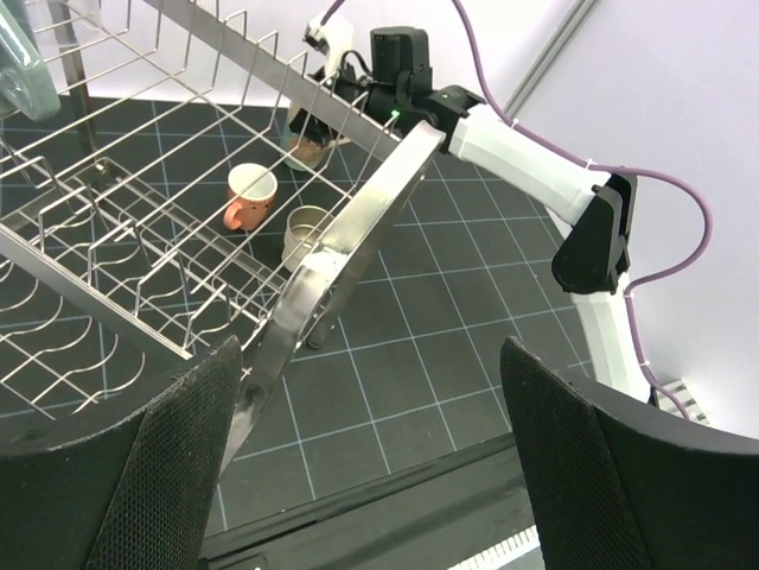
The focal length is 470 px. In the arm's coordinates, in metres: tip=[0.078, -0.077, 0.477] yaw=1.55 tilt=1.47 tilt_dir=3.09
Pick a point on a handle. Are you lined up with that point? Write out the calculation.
Handle: pixel (27, 88)
Going straight down, the gripper lands at: (235, 523)
Gap right in the image ≈ -0.180 m
Gap up in the image ≈ 0.178 m
Image right, in the arm's axes = (cos(yaw), sin(yaw)) = (cos(1.55), sin(1.55)) = (0.021, 1.000)
Image up, in the arm's axes = (-sin(yaw), cos(yaw)) = (-1.000, 0.021)
Move = gap right × image right + gap up × image up = -0.180 × (0.021, 1.000) + 0.178 × (-1.000, 0.021) = (-0.182, -0.176) m
New position = tip + move = (0.078, -0.077) + (-0.182, -0.176) = (-0.104, -0.253) m
Length of the move = √((-0.182)² + (-0.176)²) = 0.253 m
Lined up (within 0.02 m)? 0.253 ≥ 0.02, so no
